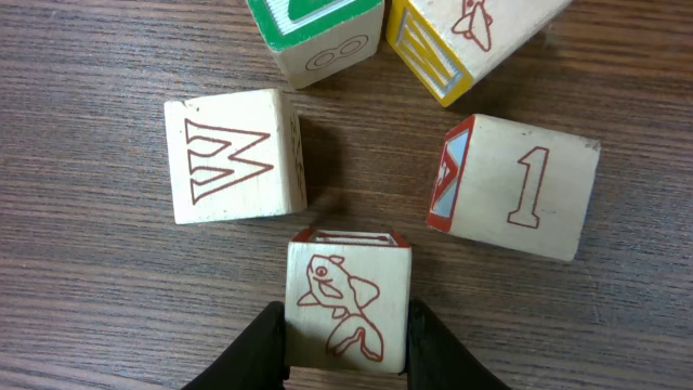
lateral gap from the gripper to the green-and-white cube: 5 mm left
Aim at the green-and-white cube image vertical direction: up
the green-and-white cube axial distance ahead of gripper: 20 mm
